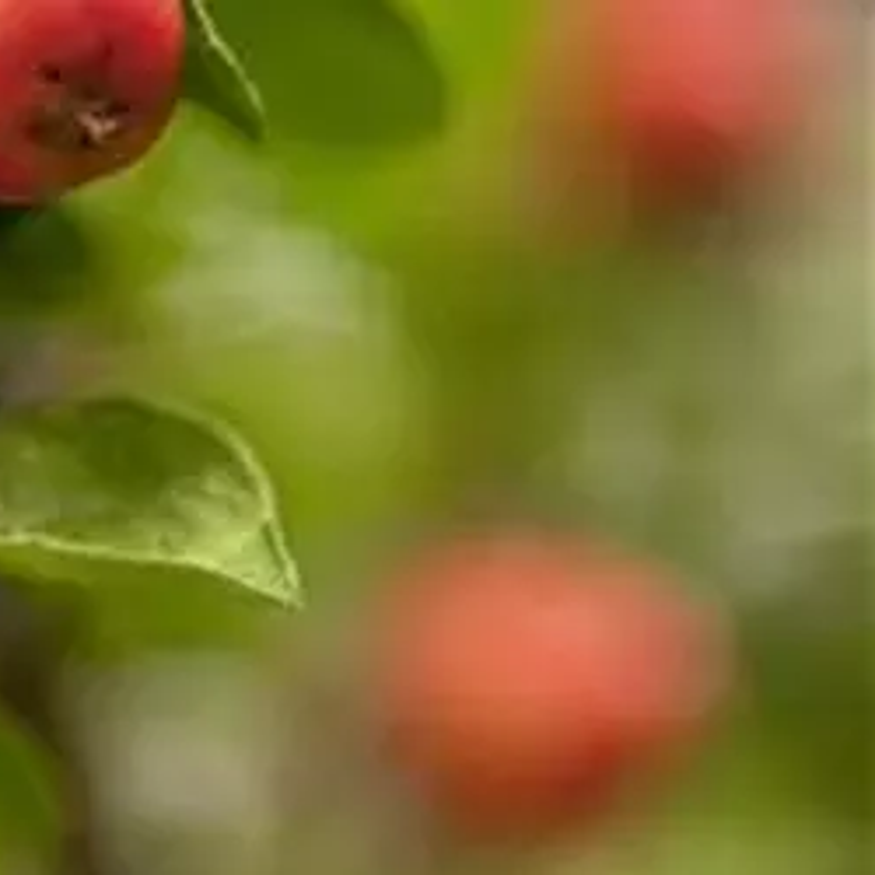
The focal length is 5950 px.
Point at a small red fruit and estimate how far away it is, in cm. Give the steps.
Position in the image: (537, 680)
Endpoints: (383, 701), (715, 659)
Size in the image = sqrt((715 - 383)^2 + (701 - 659)^2) = 335 px
True size ≈ 1.1 cm
Distance from the camera = focal length * true size / size in the image = 5950 * 1.1 / 335 = 19.5 cm
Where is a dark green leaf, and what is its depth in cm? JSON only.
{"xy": [106, 502], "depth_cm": 13.6}
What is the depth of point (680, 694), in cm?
19.3
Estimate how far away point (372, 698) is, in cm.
19.2
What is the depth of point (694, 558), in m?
0.22
